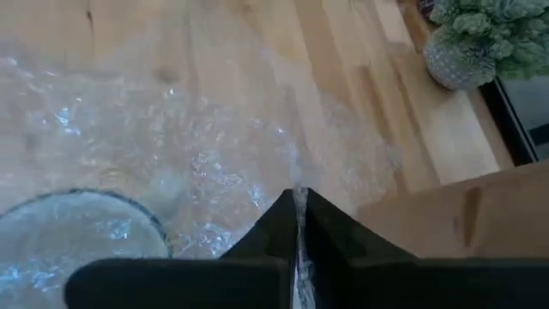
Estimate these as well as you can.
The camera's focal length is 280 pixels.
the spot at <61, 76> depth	0.244 meters
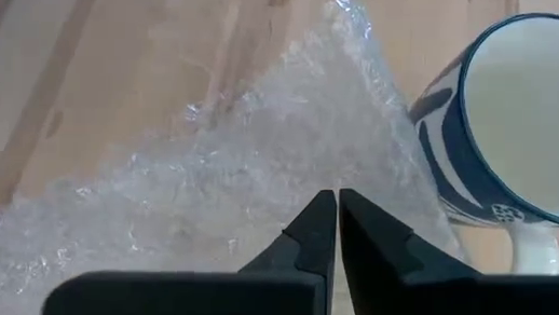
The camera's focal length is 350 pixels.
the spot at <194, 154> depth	0.219 meters
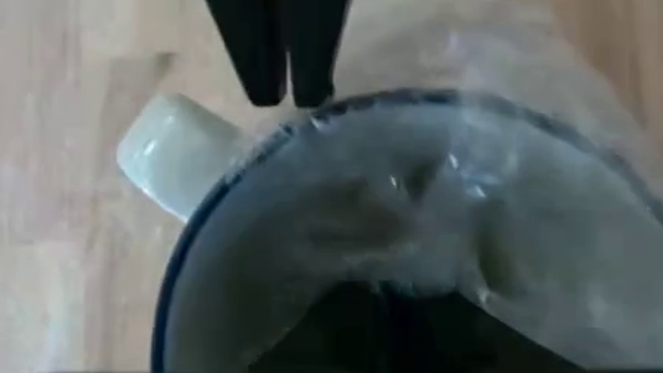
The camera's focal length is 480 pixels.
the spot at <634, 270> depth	0.085 meters
